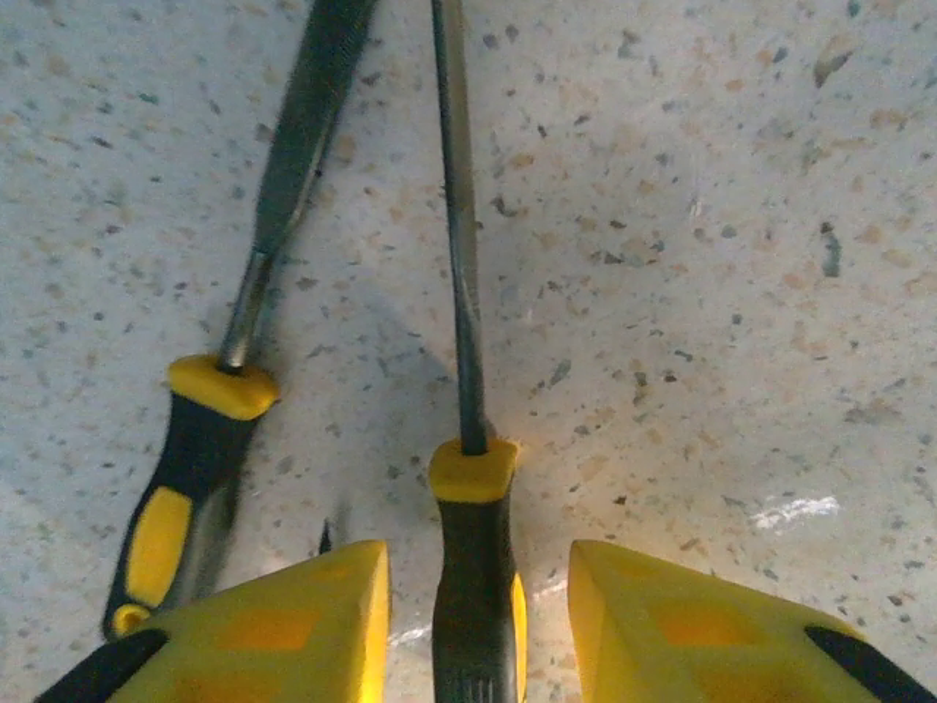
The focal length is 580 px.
On which side of the black-and-yellow handle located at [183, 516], left or right as the camera sees it, should a brace go so it doesn't tip when the gripper pulls it sideways? Answer: right
Suppose the black-and-yellow handle gets bumped rightward in the photo. Does that move it toward the centre? Answer: yes
